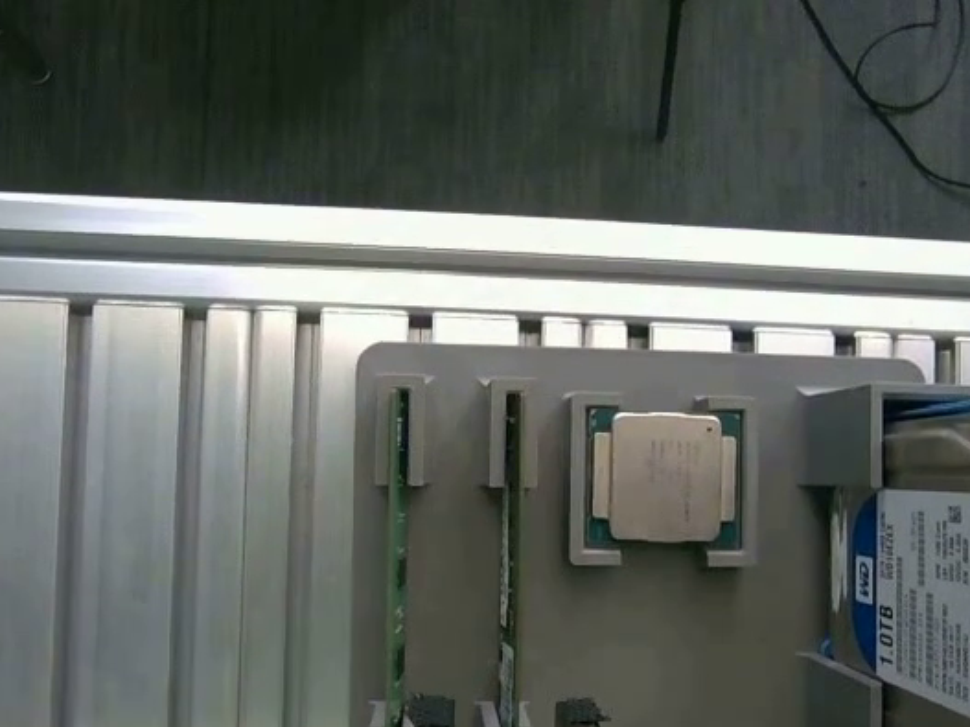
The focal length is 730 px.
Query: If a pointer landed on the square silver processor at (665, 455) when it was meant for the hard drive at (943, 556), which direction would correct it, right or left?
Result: right
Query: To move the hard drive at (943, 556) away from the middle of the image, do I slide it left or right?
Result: right
